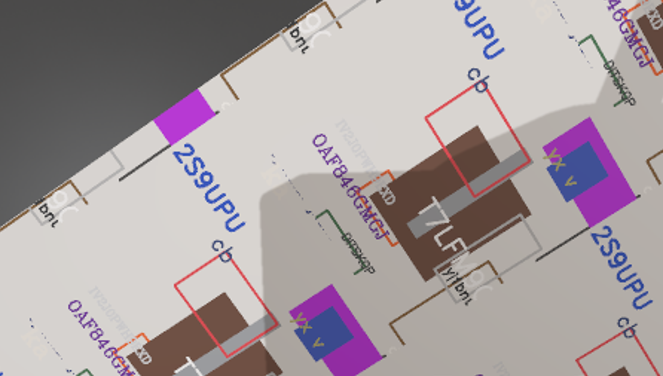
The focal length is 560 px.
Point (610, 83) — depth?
19.1 centimeters
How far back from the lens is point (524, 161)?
19.2 centimeters
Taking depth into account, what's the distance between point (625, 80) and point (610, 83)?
0.5 centimeters
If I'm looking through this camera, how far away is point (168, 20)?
18.1 centimeters
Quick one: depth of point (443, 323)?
19.7 centimeters
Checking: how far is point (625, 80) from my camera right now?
19.1 centimeters
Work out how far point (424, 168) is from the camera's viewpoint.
19.1 centimeters
